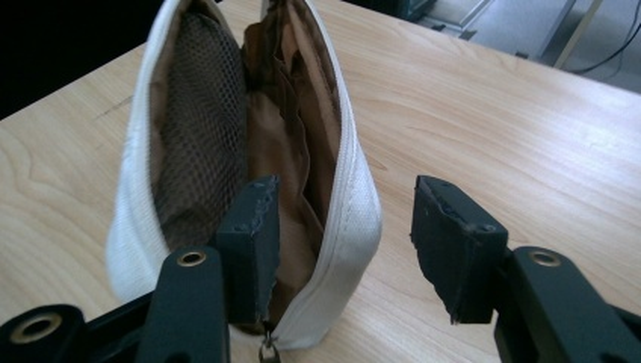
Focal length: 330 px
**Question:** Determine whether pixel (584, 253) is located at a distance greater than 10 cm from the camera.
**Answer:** Yes.

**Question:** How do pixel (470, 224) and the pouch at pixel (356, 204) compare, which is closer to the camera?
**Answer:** Pixel (470, 224).

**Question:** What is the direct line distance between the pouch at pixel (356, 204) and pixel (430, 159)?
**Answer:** 15.4 cm.

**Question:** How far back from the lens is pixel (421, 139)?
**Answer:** 25.1 cm.

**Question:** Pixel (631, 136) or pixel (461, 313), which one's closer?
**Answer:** Pixel (461, 313).

